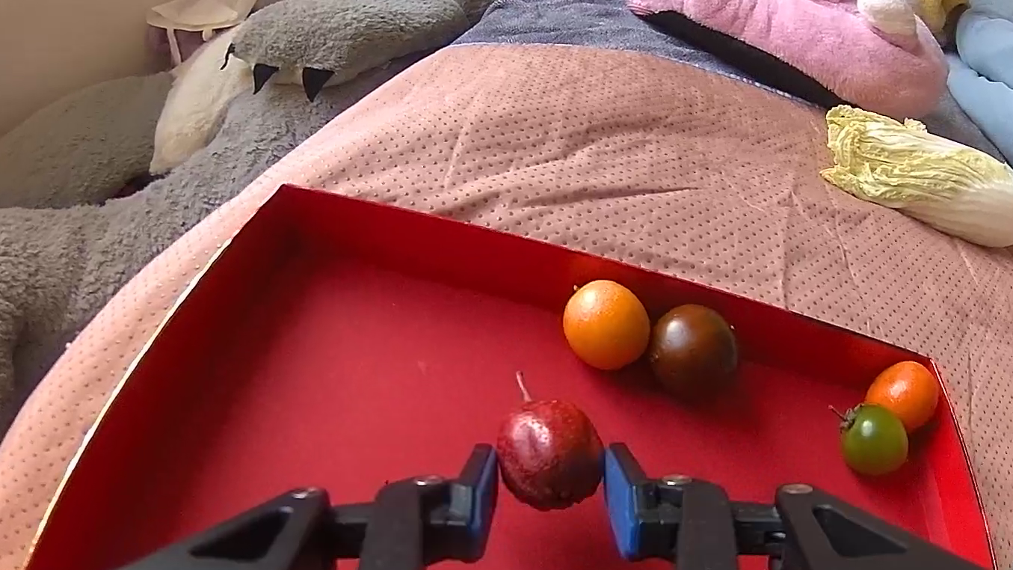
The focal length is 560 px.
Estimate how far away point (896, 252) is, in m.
0.336
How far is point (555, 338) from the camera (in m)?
0.235
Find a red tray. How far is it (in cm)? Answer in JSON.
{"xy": [349, 345], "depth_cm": 21.2}
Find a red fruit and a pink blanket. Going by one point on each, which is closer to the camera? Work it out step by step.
Red fruit: at (548, 446), depth ≈ 13.9 cm
Pink blanket: at (640, 159), depth ≈ 34.2 cm
Compare the depths: 13.9 < 34.2
Answer: red fruit
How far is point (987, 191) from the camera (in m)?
0.340
